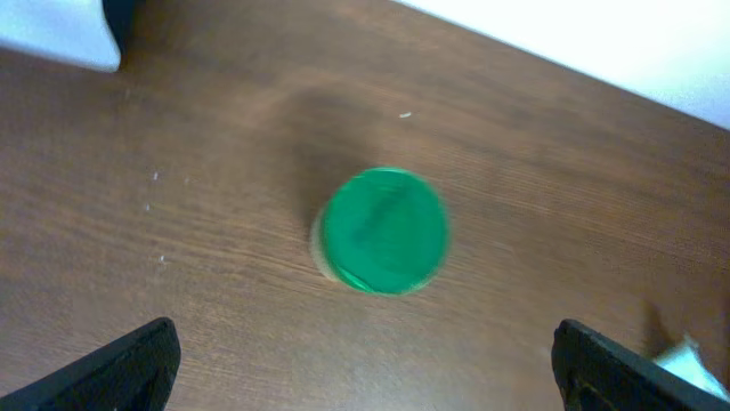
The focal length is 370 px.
tcp to the green-lidded jar near (381, 224) along the approach axis, how far
3.9 inches.
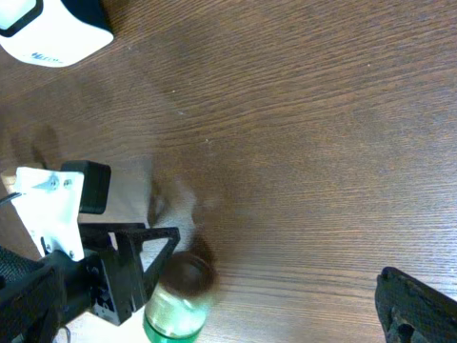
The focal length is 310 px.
tcp to the green-lidded jar near (178, 306) along the approach axis, how far
5.9 inches.
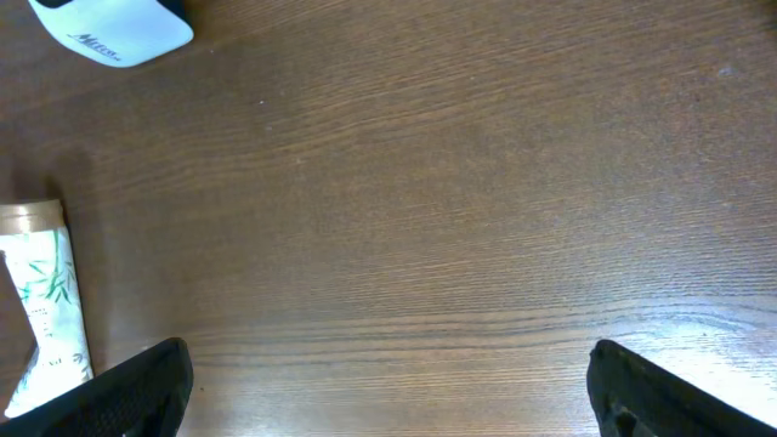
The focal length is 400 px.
tcp to the gold cap near (37, 216) along the approach axis, how far
9.2 inches.
